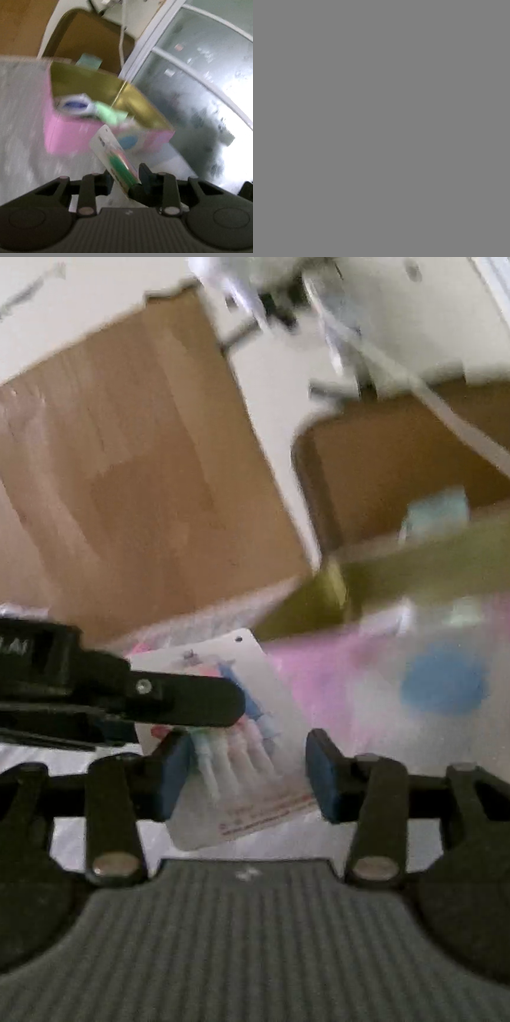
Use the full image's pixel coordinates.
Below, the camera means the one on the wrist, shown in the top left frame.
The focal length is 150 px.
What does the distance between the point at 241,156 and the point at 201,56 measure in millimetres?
395

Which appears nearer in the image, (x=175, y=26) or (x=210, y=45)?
(x=210, y=45)

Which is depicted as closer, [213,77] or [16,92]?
[16,92]

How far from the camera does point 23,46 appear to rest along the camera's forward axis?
30.6 centimetres

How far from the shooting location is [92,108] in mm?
321

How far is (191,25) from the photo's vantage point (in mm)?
449

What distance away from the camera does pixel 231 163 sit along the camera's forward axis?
41.1 centimetres

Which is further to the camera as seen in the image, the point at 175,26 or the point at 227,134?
the point at 175,26

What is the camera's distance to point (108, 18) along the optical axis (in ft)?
1.384

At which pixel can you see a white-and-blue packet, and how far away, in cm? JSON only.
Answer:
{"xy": [75, 104], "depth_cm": 31.0}

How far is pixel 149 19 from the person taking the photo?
53.0 centimetres

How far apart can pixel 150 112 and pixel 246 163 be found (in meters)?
0.400

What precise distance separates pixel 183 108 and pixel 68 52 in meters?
0.457

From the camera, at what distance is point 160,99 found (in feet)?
1.870

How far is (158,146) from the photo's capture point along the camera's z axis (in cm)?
35.1

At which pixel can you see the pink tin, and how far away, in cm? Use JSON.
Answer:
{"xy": [67, 134], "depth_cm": 19.5}

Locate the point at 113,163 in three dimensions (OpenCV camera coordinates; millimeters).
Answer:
(-13, 36, 137)

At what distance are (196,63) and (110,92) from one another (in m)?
0.348

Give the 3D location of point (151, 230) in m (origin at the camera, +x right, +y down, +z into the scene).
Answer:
(0.010, 0.040, 0.045)
